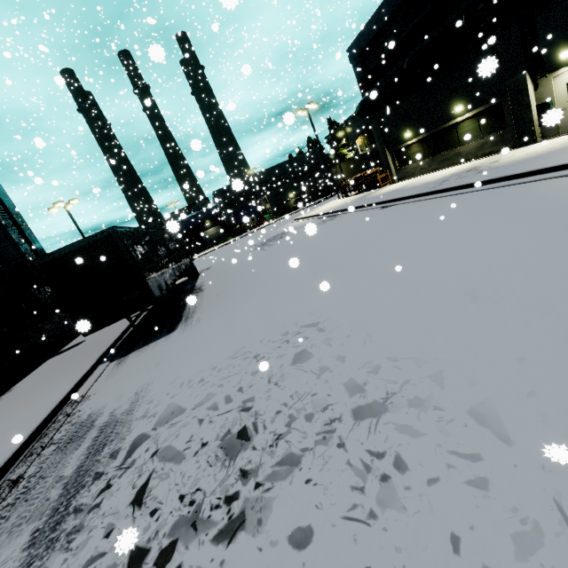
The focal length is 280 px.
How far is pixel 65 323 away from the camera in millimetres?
15859

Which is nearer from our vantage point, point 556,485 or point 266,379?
point 556,485

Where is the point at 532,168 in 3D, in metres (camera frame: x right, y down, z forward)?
(8.00, -3.72, 9.12)

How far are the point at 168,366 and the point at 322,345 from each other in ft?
14.4

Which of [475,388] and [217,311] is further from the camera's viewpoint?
[217,311]

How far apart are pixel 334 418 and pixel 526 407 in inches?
72.8

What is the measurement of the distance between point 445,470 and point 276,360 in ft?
10.5

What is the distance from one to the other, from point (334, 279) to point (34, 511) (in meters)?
7.28

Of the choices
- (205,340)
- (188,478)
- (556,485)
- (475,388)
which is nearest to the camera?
(556,485)

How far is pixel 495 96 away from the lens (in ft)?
48.5

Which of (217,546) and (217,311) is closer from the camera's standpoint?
(217,546)

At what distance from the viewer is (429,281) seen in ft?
18.2

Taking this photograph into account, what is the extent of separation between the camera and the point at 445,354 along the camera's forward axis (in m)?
3.57

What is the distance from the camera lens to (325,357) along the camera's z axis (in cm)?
463

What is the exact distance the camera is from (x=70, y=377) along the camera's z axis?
916 cm

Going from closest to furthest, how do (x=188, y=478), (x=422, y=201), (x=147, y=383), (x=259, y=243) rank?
(x=188, y=478) < (x=147, y=383) < (x=422, y=201) < (x=259, y=243)

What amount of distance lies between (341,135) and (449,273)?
61.2 metres

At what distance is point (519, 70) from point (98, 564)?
2089 centimetres

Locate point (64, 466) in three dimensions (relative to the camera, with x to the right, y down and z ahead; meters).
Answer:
(-3.77, 3.13, 4.88)

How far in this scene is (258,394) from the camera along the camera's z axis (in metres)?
4.43

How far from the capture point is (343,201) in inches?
1078

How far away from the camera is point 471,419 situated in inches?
105

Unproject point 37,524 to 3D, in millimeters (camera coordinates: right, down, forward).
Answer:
(-3320, 3236, 3828)
